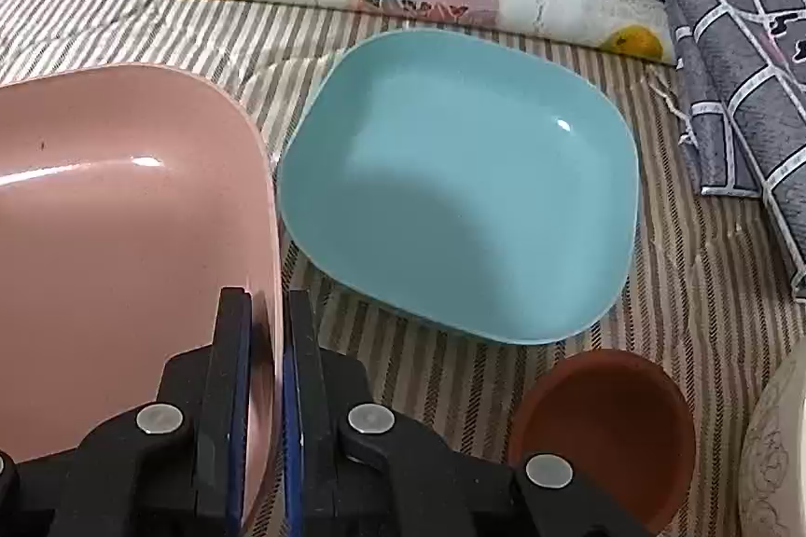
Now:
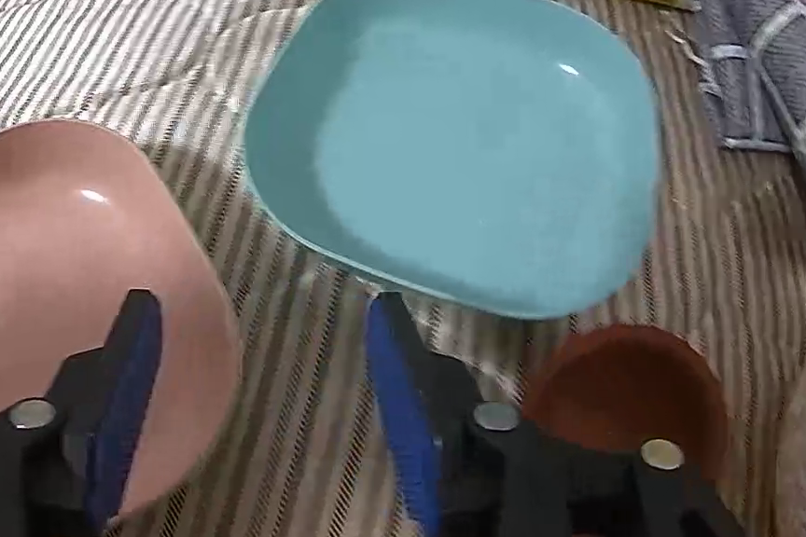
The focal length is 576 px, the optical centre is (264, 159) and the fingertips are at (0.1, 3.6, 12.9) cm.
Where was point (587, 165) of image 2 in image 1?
[575, 209]
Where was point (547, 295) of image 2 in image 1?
[537, 324]
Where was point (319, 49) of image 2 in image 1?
[343, 102]
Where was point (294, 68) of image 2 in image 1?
[321, 118]
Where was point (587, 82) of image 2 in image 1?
[577, 135]
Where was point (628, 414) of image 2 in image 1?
[609, 430]
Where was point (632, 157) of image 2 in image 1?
[616, 202]
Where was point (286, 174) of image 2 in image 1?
[314, 215]
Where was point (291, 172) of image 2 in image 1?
[317, 213]
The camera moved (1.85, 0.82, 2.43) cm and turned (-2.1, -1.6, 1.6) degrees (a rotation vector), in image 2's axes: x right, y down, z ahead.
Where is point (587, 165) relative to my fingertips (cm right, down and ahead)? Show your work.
Match in image 1: (575, 209)
Lens distortion: too large to triangulate
Depth by eye ≈ 19.3 cm
Right of the camera ≈ 12.2 cm
Down from the camera ≈ 0.2 cm
Offset = (right, down, depth) - fingertips = (12.2, 0.2, 19.3) - (0.1, 3.6, 12.9) = (12.1, -3.4, 6.4) cm
Between the fingers? no
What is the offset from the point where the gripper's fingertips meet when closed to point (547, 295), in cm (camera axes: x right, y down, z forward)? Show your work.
Match in image 1: (537, 324)
Lens distortion: too large to triangulate
Depth by eye ≈ 16.6 cm
Right of the camera ≈ 9.1 cm
Down from the camera ≈ 4.4 cm
Offset = (right, down, depth) - fingertips = (9.1, 4.4, 16.6) - (0.1, 3.6, 12.9) = (9.0, 0.8, 3.7) cm
Between the fingers? no
